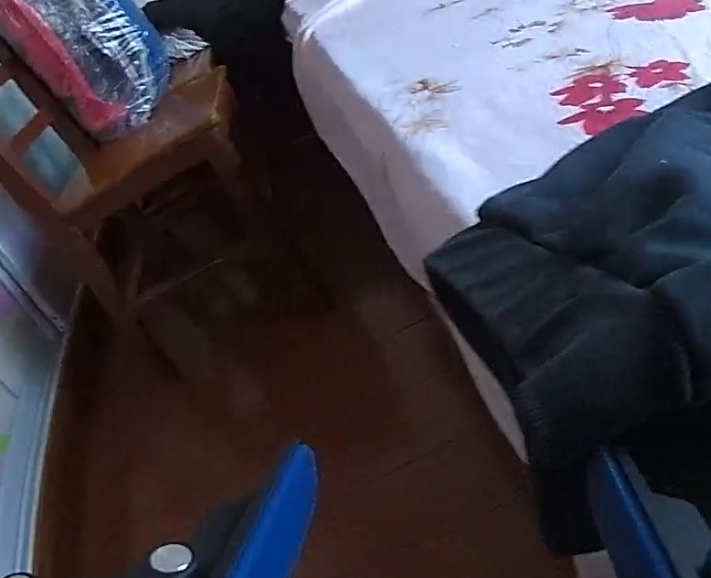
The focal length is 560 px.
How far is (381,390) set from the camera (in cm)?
93.2

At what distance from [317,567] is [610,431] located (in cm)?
73.8

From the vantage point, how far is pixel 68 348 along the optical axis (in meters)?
1.223

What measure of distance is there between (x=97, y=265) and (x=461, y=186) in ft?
2.657

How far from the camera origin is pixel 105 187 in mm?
871

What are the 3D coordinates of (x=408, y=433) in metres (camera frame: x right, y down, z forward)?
(0.078, 0.222, 0.848)

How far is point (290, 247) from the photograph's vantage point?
1.002 meters

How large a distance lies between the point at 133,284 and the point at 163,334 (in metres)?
0.196

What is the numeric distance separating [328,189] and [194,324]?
50.5 cm

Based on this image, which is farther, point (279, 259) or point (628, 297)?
point (279, 259)

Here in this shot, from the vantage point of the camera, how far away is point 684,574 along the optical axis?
6.2 cm

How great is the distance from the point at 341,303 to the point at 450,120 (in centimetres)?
75.2

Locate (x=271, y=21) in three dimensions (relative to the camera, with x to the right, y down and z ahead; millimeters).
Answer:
(-229, -665, 1290)

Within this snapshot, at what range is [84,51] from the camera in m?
0.974

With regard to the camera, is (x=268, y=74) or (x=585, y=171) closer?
(x=585, y=171)

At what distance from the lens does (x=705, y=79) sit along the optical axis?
0.326 m

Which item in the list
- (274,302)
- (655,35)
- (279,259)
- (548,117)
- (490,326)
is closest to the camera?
(490,326)

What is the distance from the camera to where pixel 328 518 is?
79.7 cm

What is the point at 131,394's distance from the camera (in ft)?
3.956

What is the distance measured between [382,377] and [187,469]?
1.333 feet

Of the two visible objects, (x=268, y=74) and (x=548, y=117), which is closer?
(x=548, y=117)

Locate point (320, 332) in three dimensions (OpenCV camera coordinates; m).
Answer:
(-0.070, 0.084, 1.101)

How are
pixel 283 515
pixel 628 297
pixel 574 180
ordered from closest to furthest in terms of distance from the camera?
pixel 283 515 < pixel 628 297 < pixel 574 180
